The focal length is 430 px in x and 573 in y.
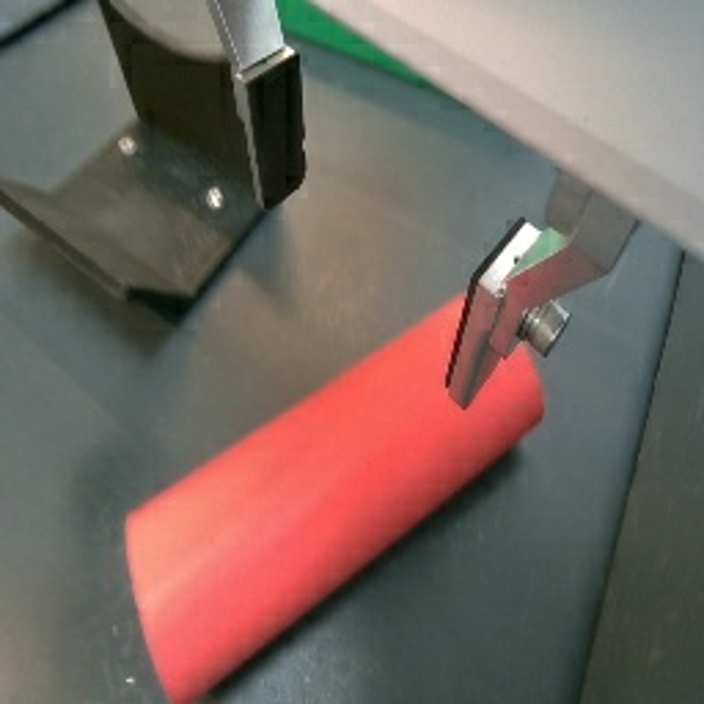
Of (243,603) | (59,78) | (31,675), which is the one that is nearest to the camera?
(243,603)

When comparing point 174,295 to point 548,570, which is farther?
point 174,295

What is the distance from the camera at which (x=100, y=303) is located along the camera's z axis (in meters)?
0.23

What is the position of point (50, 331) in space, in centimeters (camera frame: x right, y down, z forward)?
(-15.4, -0.8, 22.3)

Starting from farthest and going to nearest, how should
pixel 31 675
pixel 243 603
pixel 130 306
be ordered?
1. pixel 130 306
2. pixel 31 675
3. pixel 243 603

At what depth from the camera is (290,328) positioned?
0.22 m

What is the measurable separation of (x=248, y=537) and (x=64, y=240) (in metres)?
0.14

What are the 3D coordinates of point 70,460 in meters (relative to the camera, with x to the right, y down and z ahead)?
(-0.123, 0.037, 0.191)

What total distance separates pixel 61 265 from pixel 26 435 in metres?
0.08

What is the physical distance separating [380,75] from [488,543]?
260mm

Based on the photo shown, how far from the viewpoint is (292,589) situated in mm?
138

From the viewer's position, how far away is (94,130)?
0.984 feet

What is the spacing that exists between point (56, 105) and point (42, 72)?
0.04 meters

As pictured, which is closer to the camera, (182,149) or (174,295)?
(174,295)

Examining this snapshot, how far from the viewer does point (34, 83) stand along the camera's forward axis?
1.083 ft

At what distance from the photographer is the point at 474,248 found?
0.779 ft

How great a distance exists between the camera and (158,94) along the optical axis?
0.26 metres

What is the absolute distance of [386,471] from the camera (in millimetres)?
148

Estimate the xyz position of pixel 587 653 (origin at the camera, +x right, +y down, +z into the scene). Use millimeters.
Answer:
(86, 80, 151)

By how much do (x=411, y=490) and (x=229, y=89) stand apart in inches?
7.05

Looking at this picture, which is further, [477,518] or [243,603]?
[477,518]

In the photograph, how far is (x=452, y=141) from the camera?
0.28 metres

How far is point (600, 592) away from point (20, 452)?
248 mm
